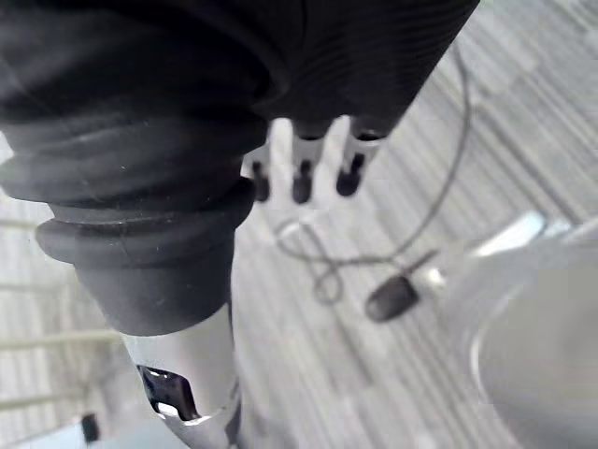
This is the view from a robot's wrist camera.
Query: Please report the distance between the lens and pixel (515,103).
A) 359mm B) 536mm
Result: B
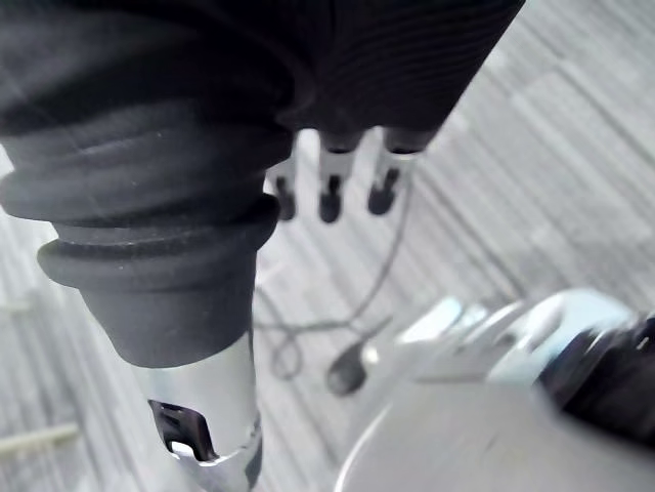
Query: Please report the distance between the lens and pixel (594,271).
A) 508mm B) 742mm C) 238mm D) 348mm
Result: A
